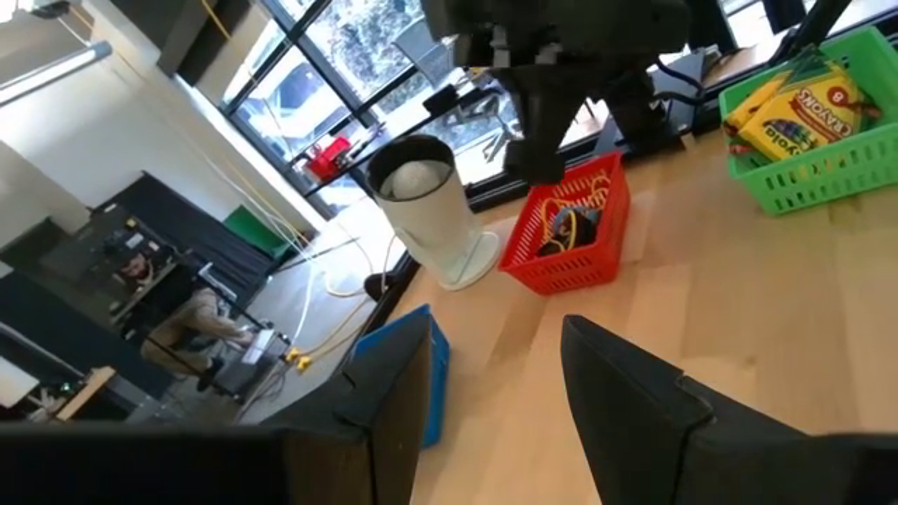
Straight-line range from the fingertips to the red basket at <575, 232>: 344 mm.
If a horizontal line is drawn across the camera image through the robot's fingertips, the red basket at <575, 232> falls above it.
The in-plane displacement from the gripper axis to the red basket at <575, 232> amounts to 106 mm right and 70 mm down.
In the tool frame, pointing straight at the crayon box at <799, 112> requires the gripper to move up.
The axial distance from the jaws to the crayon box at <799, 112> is 280 mm.
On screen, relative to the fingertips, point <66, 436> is lower.
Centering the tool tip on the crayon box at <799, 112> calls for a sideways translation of 265 mm right.
